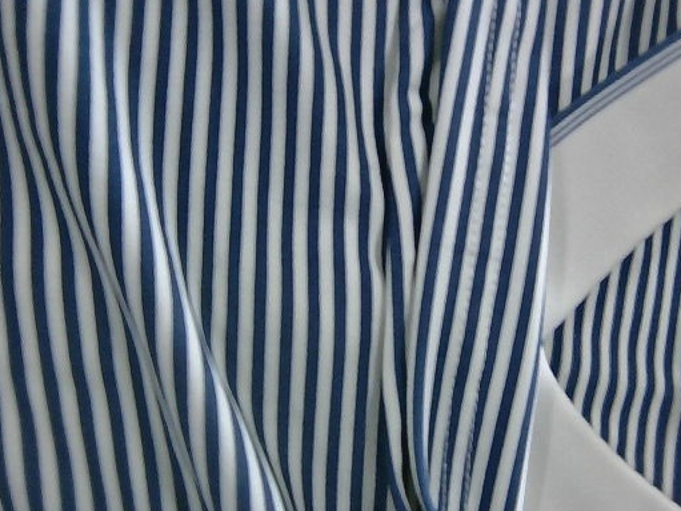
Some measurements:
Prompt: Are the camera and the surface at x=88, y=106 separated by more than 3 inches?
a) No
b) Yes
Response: b) Yes

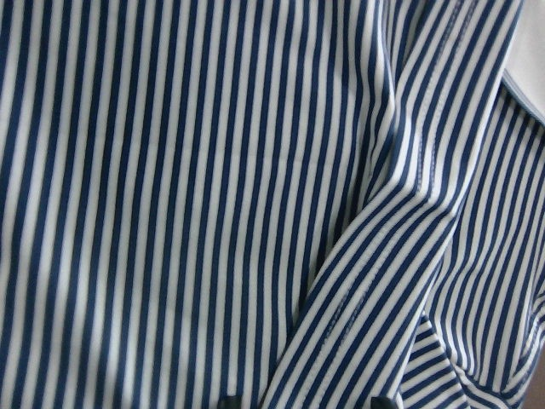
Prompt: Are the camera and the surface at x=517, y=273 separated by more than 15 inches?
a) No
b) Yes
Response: a) No

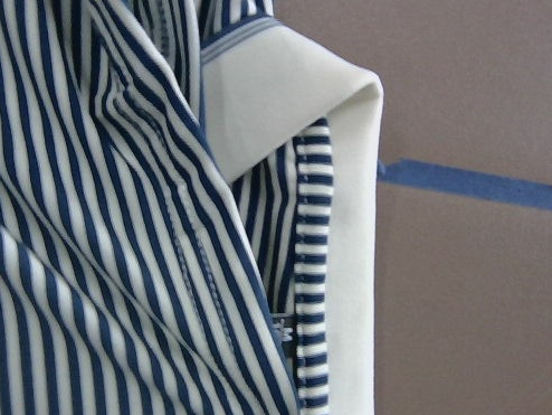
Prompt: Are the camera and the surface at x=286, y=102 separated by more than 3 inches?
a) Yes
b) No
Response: a) Yes

